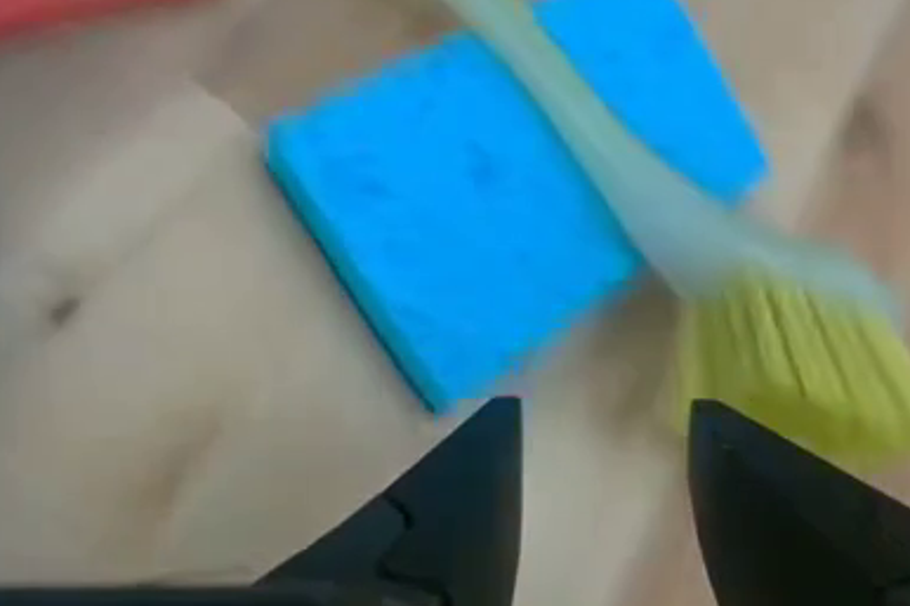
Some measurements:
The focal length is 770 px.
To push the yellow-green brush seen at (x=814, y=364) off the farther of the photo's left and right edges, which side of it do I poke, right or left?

Right

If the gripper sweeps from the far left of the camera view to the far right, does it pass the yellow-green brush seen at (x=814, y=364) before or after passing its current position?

After

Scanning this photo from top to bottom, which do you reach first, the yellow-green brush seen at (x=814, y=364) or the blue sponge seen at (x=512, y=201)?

The blue sponge

